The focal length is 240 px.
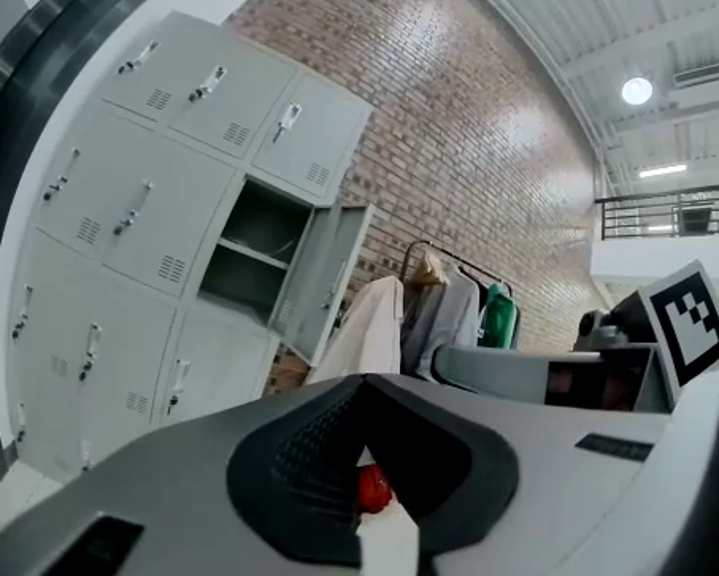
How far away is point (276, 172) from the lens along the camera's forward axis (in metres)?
0.672

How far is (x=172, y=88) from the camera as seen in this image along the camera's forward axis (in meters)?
0.476

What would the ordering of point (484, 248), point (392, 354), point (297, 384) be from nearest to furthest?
point (392, 354) → point (297, 384) → point (484, 248)

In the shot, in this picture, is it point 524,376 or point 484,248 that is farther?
point 484,248

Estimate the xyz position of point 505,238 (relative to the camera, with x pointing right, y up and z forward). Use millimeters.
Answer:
(1324, 416, 1922)

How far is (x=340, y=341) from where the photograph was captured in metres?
1.066

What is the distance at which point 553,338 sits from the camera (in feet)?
8.914

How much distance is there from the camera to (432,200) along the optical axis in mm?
1487

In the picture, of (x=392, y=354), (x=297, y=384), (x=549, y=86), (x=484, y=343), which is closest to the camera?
(x=392, y=354)

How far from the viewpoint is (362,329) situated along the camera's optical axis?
103.2 cm

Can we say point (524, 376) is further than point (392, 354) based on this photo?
No

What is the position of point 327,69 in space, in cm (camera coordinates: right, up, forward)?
(-20.3, 129.4, 106.6)

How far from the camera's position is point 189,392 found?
0.639 m

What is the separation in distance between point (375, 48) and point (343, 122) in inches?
45.48

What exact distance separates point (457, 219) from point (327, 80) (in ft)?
4.218

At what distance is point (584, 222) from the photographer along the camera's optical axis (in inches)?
125.77

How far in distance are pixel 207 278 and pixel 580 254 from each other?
15.914 feet

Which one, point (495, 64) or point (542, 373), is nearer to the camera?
point (542, 373)

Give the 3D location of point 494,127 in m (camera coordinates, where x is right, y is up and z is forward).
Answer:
(1.306, 1.505, 1.780)

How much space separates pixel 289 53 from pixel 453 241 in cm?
162.7

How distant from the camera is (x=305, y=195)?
28.42 inches

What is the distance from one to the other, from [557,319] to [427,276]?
2940 mm

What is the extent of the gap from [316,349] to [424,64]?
7.061 feet
